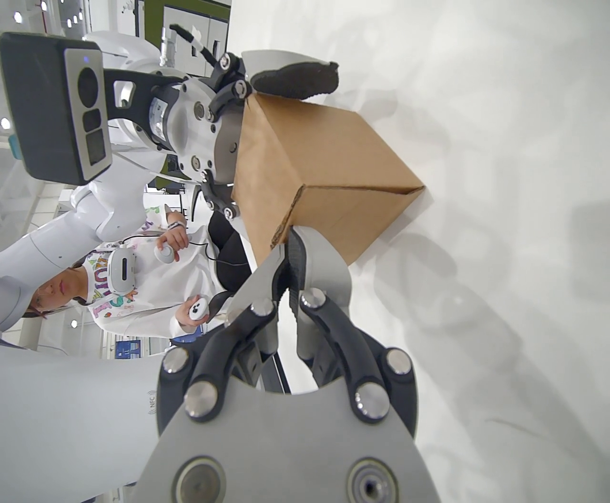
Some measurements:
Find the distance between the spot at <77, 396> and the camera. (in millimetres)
318 millimetres
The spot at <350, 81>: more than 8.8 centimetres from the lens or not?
yes
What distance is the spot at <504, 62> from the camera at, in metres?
0.087 metres
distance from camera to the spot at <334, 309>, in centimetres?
8.2 centimetres
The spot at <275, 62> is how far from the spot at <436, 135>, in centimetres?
9.2 centimetres
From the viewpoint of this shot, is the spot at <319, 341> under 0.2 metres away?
yes
